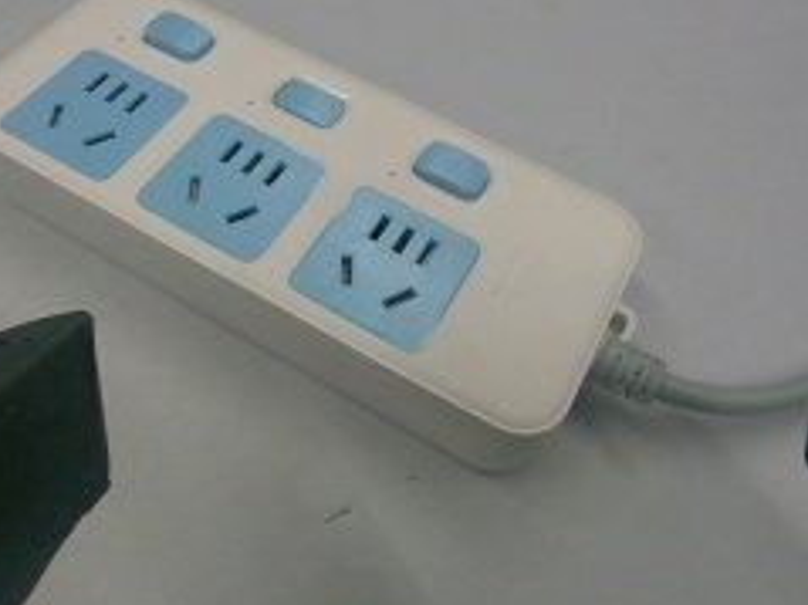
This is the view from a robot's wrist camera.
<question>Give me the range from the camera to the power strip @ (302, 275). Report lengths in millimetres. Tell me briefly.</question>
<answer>From the lens, the power strip @ (302, 275) is about 163 millimetres away.</answer>
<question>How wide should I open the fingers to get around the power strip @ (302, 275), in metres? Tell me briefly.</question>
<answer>The width of the power strip @ (302, 275) is 0.072 metres.</answer>
